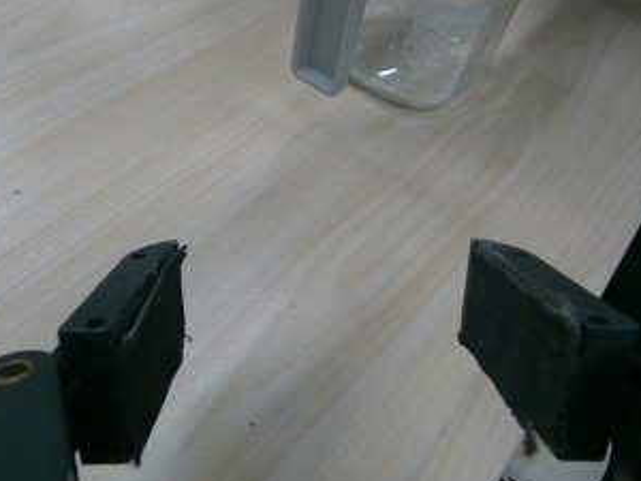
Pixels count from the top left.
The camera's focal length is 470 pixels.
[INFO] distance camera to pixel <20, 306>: 13 centimetres
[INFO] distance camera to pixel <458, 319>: 15 centimetres
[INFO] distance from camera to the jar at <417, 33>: 19 centimetres
